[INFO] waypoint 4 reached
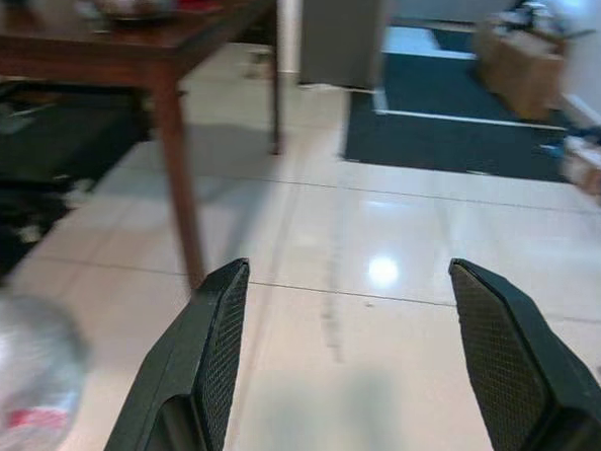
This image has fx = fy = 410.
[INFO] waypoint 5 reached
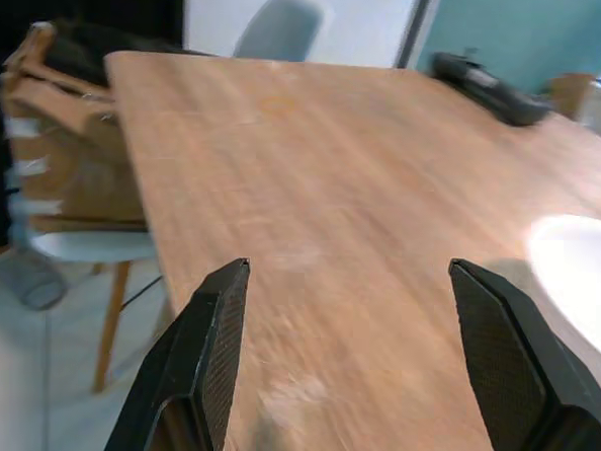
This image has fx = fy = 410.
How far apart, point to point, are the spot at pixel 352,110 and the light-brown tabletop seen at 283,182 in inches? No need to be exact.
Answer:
9
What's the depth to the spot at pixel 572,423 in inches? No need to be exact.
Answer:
3
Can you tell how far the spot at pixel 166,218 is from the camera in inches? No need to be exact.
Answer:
11
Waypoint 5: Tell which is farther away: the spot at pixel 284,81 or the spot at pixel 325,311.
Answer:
spot at pixel 284,81
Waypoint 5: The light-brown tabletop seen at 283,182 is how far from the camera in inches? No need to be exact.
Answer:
14
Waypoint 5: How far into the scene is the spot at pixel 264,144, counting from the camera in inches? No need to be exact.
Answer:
16
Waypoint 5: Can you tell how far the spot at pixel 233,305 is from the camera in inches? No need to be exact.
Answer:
4
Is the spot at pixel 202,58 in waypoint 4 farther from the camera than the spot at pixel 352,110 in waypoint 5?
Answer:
Yes
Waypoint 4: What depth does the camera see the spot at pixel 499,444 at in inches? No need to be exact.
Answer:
3
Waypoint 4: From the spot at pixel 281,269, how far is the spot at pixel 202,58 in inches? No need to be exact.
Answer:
25
